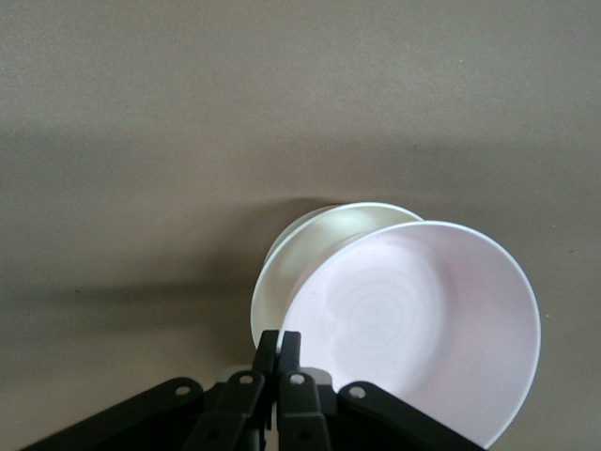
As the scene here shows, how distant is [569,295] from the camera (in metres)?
0.29

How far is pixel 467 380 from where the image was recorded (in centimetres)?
17.1

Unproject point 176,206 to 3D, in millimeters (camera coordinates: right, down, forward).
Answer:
(-70, -13, 201)

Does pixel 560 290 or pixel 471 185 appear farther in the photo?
pixel 560 290

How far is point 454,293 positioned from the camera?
17.9cm

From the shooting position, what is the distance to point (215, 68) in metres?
0.19

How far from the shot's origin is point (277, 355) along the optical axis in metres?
0.14

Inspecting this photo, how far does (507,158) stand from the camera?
0.24m

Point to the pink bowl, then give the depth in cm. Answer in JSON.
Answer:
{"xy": [423, 330], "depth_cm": 18.7}

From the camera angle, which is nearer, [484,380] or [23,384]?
[484,380]

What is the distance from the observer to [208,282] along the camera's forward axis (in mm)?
216

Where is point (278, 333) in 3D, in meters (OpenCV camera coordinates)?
(-0.011, 0.045, 0.159)

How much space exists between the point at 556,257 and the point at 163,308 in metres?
0.28

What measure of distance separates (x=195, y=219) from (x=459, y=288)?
0.472ft

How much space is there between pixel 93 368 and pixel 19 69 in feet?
0.53

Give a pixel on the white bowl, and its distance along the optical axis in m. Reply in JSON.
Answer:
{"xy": [282, 268], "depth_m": 0.215}

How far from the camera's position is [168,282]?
0.21m

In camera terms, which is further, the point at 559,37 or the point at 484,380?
the point at 559,37

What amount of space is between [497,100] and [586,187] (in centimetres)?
10.6
